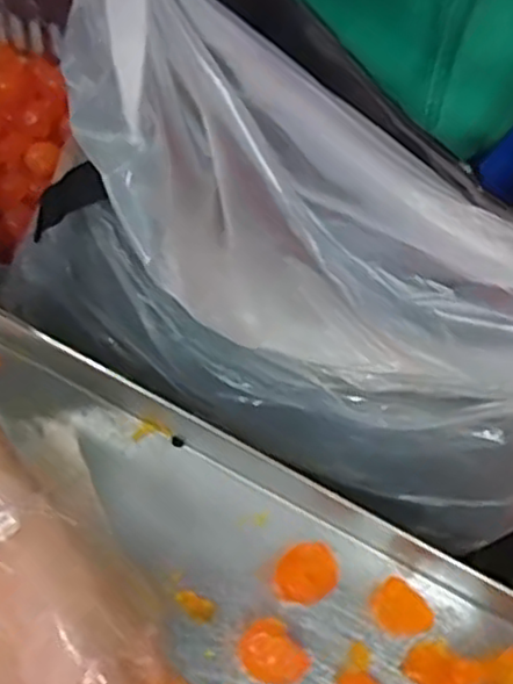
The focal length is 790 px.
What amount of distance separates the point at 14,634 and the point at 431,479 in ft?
0.650

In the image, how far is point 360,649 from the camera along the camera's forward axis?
37.5 cm

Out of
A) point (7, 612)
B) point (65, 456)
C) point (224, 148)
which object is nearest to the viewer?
point (224, 148)

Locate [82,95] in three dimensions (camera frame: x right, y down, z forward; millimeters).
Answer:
(-62, -88, 283)

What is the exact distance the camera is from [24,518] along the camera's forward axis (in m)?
0.293

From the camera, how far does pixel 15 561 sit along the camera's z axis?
289mm

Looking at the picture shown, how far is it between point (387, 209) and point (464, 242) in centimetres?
2.2

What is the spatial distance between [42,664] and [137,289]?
0.172 meters

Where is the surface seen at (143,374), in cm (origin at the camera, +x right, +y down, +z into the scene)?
(-6.1, 1.7, 42.4)

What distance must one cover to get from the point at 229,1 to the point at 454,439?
0.227 metres

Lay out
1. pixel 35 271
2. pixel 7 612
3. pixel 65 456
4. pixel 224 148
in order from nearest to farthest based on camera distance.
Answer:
pixel 224 148, pixel 7 612, pixel 65 456, pixel 35 271

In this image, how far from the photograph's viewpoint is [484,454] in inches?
13.90

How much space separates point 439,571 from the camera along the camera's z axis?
39.2 cm

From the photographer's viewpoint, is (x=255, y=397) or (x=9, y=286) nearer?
(x=255, y=397)

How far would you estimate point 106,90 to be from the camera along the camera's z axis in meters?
0.262

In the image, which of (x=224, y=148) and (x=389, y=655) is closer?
(x=224, y=148)

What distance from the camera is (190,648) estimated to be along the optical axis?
36.7cm

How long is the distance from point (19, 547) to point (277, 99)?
7.53 inches

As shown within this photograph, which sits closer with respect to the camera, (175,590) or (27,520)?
(27,520)

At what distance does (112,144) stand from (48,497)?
0.438 feet

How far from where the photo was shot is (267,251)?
213mm

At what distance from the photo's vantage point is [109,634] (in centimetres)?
29.4

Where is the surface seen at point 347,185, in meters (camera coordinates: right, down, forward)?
(0.024, -0.041, 0.207)
